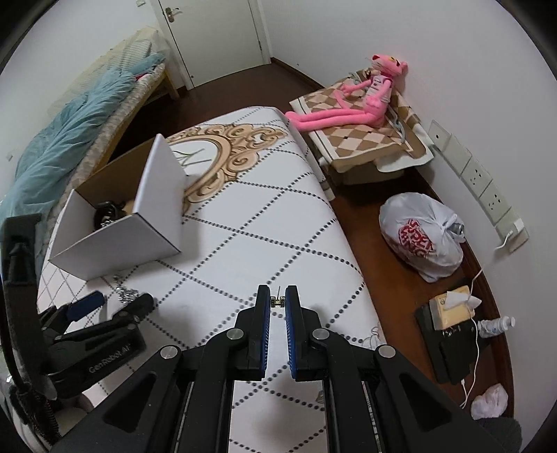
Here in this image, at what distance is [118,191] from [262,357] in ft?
0.974

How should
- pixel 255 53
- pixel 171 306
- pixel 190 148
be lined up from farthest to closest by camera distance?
pixel 255 53 > pixel 190 148 > pixel 171 306

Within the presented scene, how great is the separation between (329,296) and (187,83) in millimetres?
2443

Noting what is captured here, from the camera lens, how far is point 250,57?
162.5cm

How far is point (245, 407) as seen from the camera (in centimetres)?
12.1

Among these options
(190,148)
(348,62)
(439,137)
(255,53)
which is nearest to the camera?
(190,148)

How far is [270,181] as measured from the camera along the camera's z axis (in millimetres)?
221

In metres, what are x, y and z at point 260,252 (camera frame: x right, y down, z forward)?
(-0.014, 0.013, 0.182)

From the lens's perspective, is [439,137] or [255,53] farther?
[255,53]

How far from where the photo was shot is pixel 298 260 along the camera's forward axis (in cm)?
17.3

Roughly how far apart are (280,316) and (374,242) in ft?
1.851

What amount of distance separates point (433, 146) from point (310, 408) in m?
0.729

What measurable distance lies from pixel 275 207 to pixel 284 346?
0.123 m

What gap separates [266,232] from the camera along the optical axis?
0.628ft

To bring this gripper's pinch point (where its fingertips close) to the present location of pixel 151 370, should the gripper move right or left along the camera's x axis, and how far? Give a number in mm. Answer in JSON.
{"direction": "left", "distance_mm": 42}

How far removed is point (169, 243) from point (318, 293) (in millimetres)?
137

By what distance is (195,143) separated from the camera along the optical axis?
29.2 centimetres

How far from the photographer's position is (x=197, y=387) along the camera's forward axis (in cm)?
4.9

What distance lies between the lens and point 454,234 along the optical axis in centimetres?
42.5

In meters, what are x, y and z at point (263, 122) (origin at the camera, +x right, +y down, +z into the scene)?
(-0.020, -0.169, 0.285)

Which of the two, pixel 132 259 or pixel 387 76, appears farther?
pixel 387 76

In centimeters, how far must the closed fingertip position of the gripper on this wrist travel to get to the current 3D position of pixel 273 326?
3.7

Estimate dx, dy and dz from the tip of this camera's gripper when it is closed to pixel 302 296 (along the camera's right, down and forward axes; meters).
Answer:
(0.018, 0.008, 0.029)

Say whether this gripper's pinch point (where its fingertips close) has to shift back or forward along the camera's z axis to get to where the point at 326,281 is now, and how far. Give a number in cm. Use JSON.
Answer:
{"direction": "forward", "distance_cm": 3.1}

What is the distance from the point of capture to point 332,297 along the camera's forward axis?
0.153 meters

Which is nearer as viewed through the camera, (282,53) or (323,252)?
(323,252)

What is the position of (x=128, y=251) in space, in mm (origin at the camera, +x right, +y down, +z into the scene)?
(-145, 14, 172)
